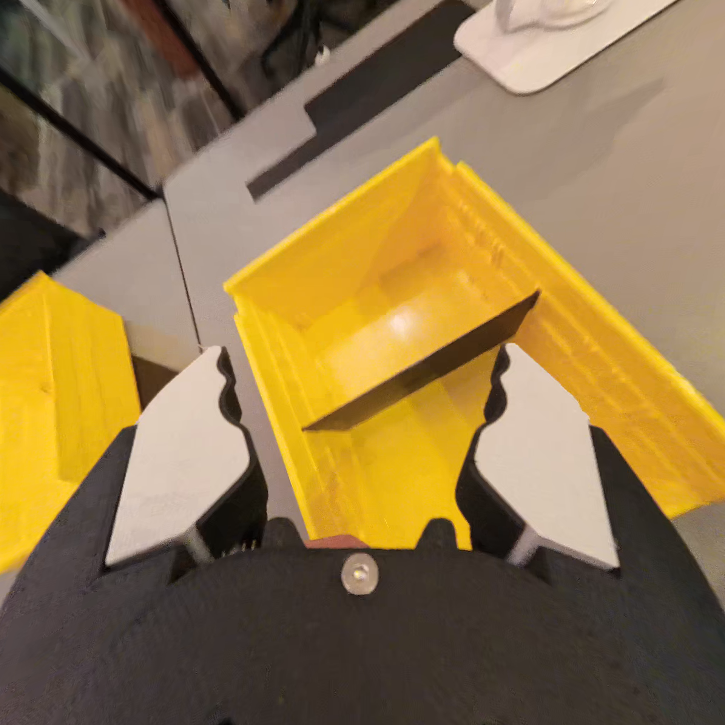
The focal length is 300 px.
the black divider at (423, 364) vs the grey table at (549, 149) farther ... the grey table
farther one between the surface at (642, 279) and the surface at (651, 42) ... the surface at (651, 42)
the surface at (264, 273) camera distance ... 267 millimetres
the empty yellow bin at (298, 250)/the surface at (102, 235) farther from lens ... the surface at (102, 235)
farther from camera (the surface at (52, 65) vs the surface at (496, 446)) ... the surface at (52, 65)
